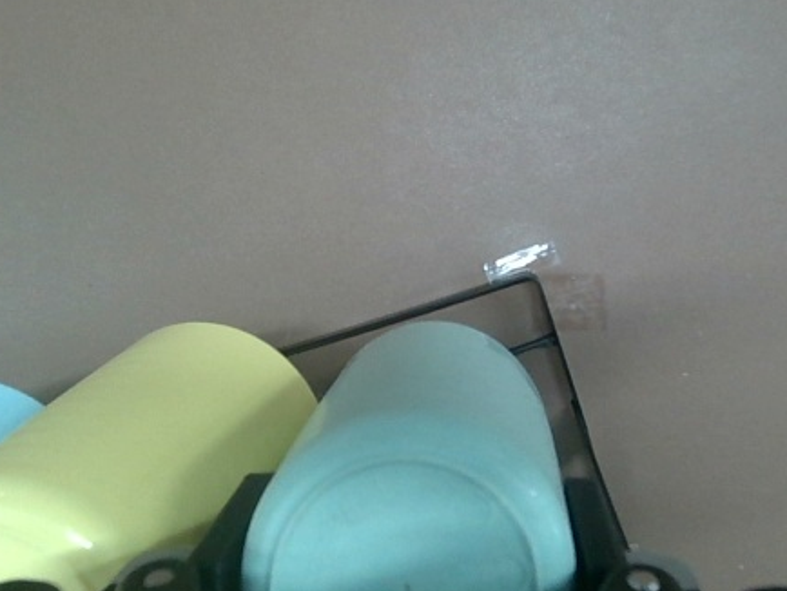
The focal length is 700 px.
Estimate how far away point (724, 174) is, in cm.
28.5
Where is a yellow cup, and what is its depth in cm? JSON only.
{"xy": [131, 461], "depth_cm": 16.0}
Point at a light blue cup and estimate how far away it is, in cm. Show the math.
Pixel: (408, 561)
Endpoints: (260, 504), (564, 504)
Span in pixels = 564 - 260 = 304 px
Physical span ~ 5.5 cm
Depth = focal length * physical span / span in pixels = 700 * 5.5 / 304 = 12.7 cm
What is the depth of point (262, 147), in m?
0.290
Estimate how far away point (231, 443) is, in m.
0.184
